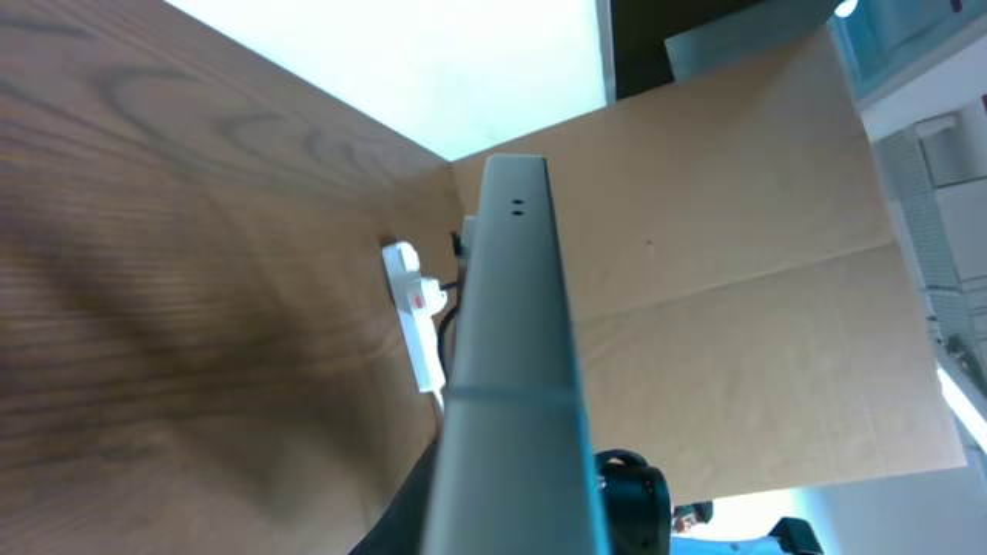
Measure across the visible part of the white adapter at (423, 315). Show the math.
True span ≈ 5.7 cm
Edge pixels: (399, 322), (439, 311)
Span in pixels = √((439 - 399)² + (322 - 311)²) = 41 px
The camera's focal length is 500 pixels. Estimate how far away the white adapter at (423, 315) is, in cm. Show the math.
Depth = focal length × true span / span in pixels = 500 × 5.7 / 41 = 69.5 cm
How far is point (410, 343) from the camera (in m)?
0.67
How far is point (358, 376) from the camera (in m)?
0.55
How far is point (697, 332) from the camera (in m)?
0.96
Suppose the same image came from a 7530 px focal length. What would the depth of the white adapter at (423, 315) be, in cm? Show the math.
Depth = focal length × true span / span in pixels = 7530 × 5.7 / 41 = 1046.9 cm
